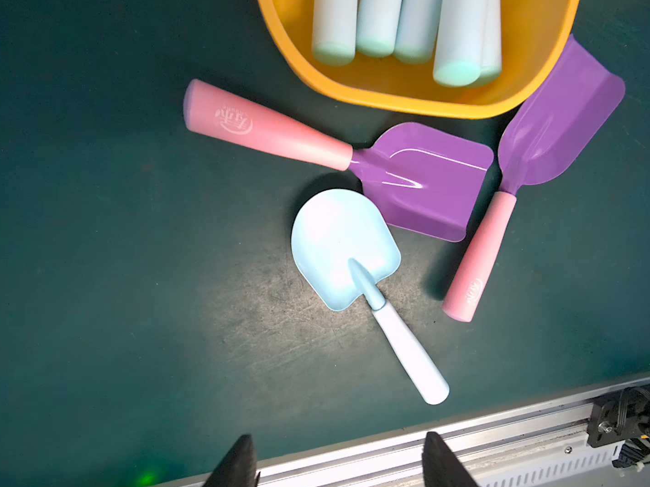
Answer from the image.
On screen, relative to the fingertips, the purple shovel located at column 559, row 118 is higher.
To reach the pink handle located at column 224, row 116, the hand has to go left.
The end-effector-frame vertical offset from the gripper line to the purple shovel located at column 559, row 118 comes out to 69 millimeters up.
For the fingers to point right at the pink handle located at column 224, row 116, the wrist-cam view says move up.
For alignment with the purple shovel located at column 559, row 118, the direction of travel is right.
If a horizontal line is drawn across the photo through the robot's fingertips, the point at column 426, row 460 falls below it.
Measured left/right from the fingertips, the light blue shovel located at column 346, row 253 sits 4 millimeters to the right.
